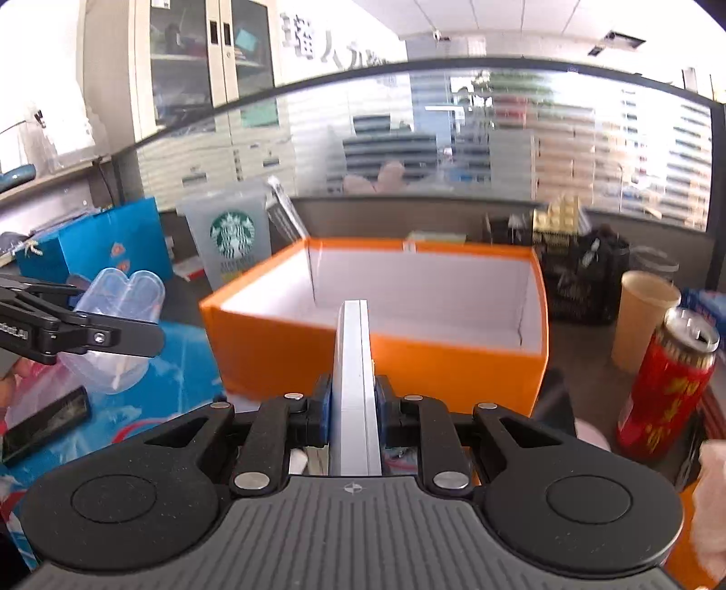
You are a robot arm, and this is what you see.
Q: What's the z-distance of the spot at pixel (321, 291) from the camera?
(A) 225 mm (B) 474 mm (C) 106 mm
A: B
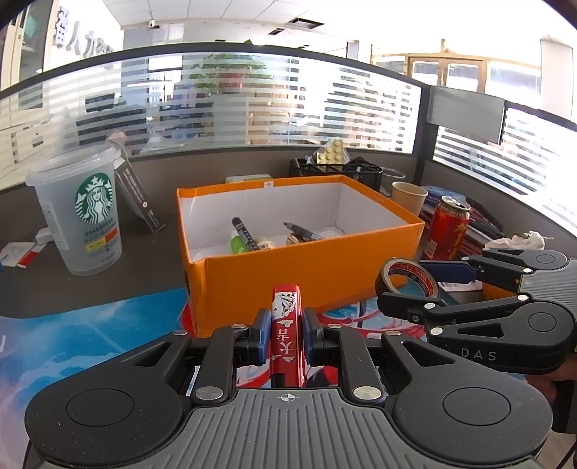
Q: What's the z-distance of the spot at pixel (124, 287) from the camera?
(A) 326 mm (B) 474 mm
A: A
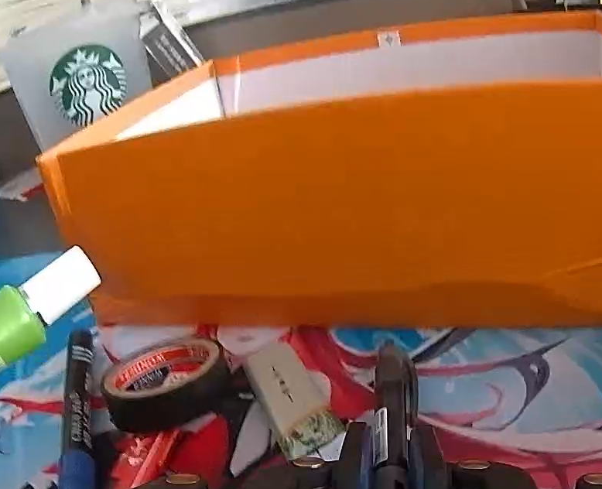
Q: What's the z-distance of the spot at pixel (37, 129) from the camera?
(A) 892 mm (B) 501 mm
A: B
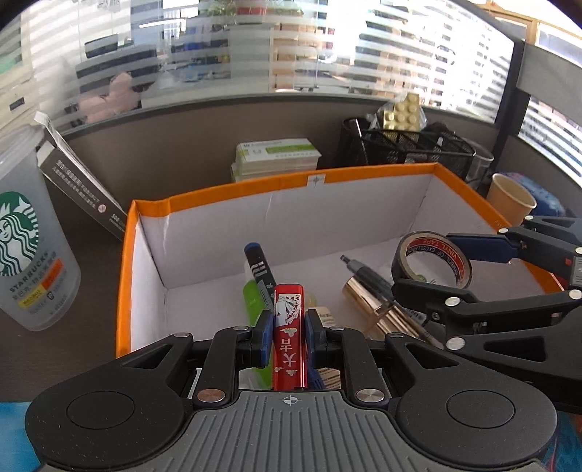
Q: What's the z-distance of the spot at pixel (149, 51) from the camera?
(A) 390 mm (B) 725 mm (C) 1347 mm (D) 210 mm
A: D
